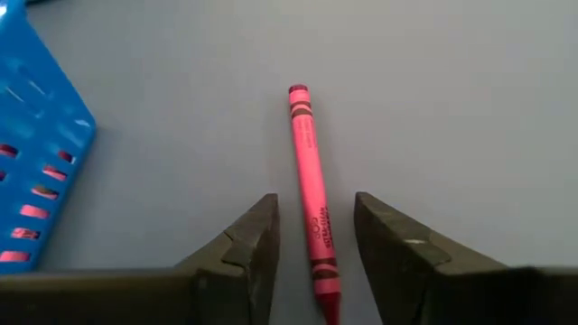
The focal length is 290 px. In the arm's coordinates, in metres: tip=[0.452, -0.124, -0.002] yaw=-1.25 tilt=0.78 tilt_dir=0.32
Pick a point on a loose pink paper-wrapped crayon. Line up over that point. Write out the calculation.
Loose pink paper-wrapped crayon: pixel (311, 193)
Where the gripper would land: (315, 211)
Offset right in the picture ≈ -0.003 m
Offset up in the picture ≈ 0.003 m
Picture right, in the arm's axes = (cos(yaw), sin(yaw)) = (cos(-1.25), sin(-1.25)) = (0.315, -0.949)
Picture up, in the arm's axes = (-sin(yaw), cos(yaw)) = (0.949, 0.315)
Move = offset right × picture right + offset up × picture up = -0.003 × (0.315, -0.949) + 0.003 × (0.949, 0.315) = (0.002, 0.004) m
Goal = tip + move = (0.452, -0.124) + (0.002, 0.004) = (0.454, -0.120) m
Distance to move = √(0.002² + 0.004²) = 0.004 m
Lined up before the move (within 0.02 m)? 0.004 < 0.02, so yes
